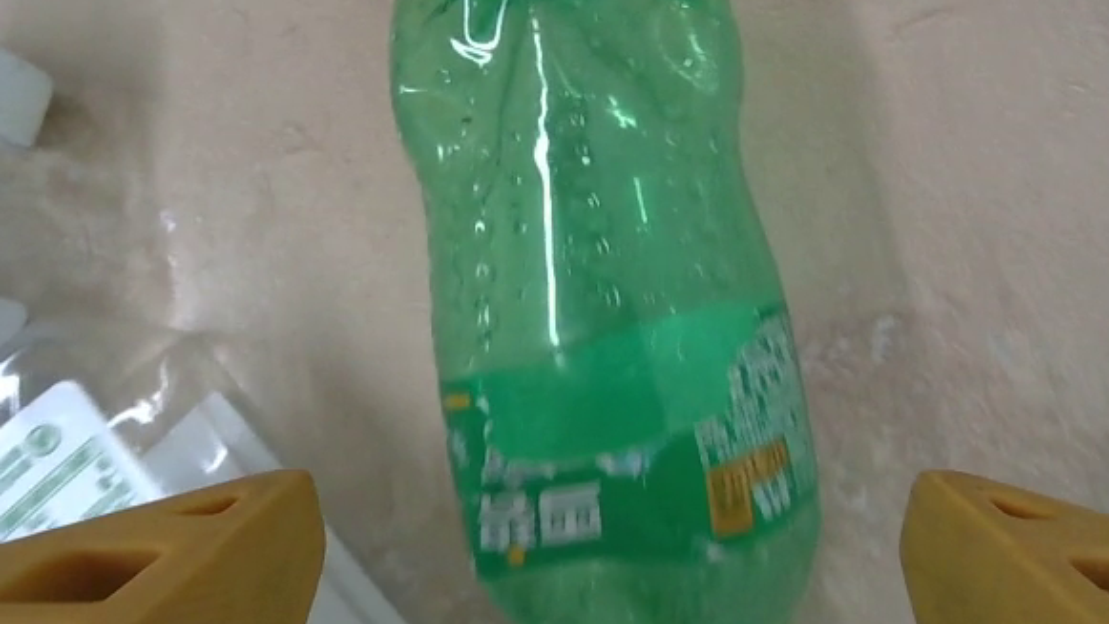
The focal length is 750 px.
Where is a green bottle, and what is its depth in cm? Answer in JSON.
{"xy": [592, 277], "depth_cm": 10.8}
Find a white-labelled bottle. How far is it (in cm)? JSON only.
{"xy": [77, 478], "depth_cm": 12.4}
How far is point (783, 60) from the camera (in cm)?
17.5
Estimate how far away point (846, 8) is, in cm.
17.7
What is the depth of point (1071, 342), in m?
0.16
